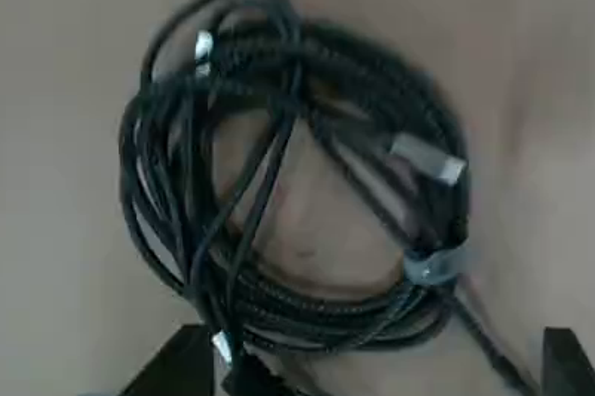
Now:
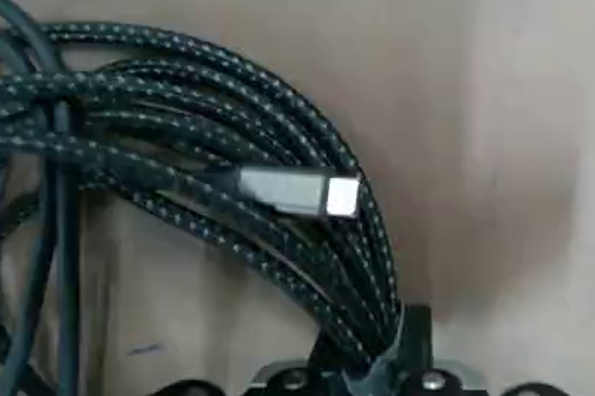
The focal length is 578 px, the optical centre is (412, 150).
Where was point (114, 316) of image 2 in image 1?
[286, 228]
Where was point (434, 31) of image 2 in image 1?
[502, 61]
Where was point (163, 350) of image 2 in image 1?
[315, 252]
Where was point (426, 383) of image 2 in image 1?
on the gripper
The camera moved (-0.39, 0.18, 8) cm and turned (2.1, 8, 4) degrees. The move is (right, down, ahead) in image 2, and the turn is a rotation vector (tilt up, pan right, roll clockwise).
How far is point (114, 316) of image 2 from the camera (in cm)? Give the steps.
In image 1: (286, 228)
Lens distortion: small
Without the rotation = (286, 228) rotated by (-2.1, -8, -4) degrees = (204, 265)
Shift in x = 204 − 114 = 90 px
Pixels from centre = 204 − 412 = -208 px
Depth = (focal length × move right − pixels from centre × move ahead) ÷ shift = (578 × (-0.39) − (-208) × 8) ÷ 90 = (-225.42 − (-1664)) ÷ 90 = 1438.58 ÷ 90 = 16.0 cm
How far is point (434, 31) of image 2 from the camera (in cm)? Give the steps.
In image 1: (502, 61)
Lens distortion: small
Without the rotation = (502, 61) rotated by (-2.1, -8, -4) degrees = (415, 80)
Shift in y = 80 − 31 = 49 px
Pixels from centre = 80 − 150 = -70 px
Depth = (focal length × move down − pixels from centre × move ahead) ÷ shift = (578 × 0.18 − (-70) × 8) ÷ 49 = (104.04 − (-560)) ÷ 49 = 664.04 ÷ 49 = 13.6 cm
